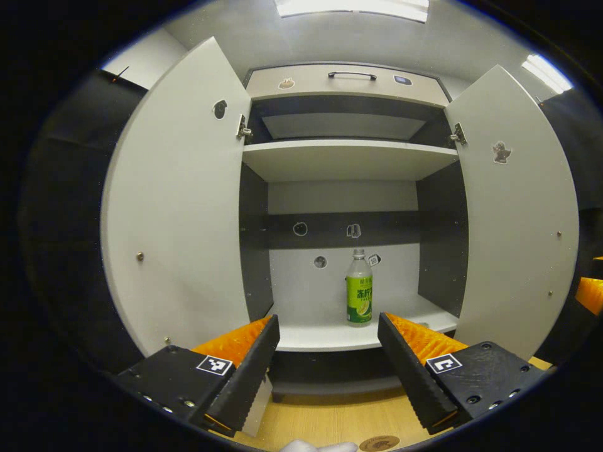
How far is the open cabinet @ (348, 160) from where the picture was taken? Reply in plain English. 42.6 cm or so.
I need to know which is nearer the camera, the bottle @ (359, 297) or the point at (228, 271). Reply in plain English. It looks like the point at (228, 271) is nearer.
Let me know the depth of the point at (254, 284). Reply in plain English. About 46.4 cm.
